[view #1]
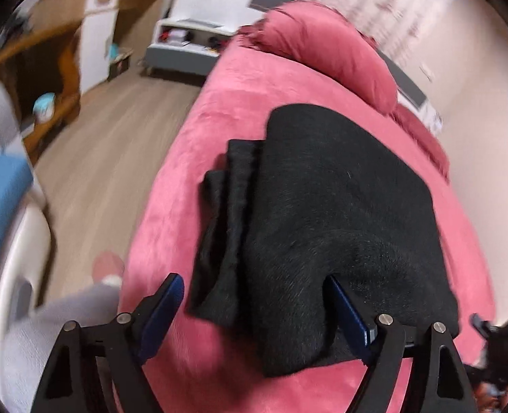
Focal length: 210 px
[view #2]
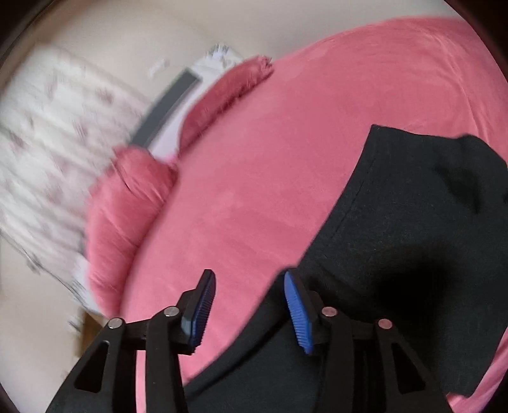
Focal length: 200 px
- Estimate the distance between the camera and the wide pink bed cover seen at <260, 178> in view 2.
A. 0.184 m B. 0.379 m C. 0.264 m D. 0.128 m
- B.
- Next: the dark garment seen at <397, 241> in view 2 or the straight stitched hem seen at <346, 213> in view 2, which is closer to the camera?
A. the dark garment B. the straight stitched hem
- A.
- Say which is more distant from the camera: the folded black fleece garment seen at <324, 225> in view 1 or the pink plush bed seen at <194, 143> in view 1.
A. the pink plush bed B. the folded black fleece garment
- A.
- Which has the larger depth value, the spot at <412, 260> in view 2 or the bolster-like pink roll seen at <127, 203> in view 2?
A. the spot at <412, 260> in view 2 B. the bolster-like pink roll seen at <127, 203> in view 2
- B.
